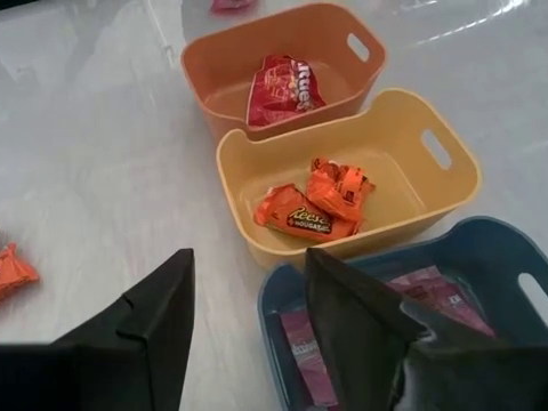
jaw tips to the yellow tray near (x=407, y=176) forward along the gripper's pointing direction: 18.1 cm
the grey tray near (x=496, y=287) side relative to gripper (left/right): right
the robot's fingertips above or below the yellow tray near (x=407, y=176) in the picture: below
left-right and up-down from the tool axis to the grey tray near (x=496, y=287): right: 15.7 cm, then down: 6.9 cm
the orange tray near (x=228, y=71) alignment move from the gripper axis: left: 0.3 cm, then up: 5.1 cm
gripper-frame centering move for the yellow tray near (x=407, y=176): right: 13.4 cm, then down: 2.4 cm
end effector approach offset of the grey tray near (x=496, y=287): 9.6 cm
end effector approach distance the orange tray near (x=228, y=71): 27.9 cm
